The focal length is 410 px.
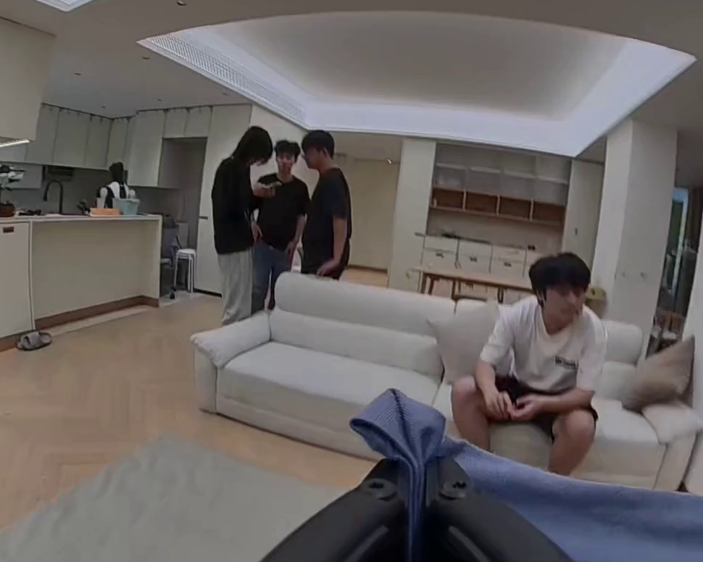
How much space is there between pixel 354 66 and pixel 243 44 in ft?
3.80

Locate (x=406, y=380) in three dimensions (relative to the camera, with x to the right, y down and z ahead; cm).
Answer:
(29.5, 54.7, 219.6)

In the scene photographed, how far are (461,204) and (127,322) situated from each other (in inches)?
171.63

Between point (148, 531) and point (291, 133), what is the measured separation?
567.0 cm

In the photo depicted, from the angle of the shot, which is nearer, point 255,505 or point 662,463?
point 255,505

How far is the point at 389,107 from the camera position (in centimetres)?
544.8

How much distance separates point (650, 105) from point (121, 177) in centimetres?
591.0

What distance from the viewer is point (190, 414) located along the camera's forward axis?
7.225ft

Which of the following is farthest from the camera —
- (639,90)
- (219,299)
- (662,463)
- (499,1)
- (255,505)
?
(219,299)

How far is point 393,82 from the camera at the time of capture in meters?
4.28

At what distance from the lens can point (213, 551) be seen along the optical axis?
28.99 inches

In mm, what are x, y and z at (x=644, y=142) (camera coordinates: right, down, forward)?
(2534, -1258, 2858)

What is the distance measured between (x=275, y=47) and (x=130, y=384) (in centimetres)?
317.7

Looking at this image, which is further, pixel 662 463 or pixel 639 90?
pixel 639 90

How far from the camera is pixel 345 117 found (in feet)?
18.83

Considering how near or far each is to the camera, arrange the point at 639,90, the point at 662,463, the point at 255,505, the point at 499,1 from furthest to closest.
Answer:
the point at 639,90 → the point at 499,1 → the point at 662,463 → the point at 255,505

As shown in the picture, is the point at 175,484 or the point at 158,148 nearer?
the point at 175,484

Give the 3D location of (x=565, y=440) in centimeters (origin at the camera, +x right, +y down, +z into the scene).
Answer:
(79.2, 61.4, 133.4)

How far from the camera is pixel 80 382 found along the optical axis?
2.35 m

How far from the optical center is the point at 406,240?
18.977 ft

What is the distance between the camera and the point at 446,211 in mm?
5565

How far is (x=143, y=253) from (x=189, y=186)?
1.88m

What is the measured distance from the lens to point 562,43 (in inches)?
98.33
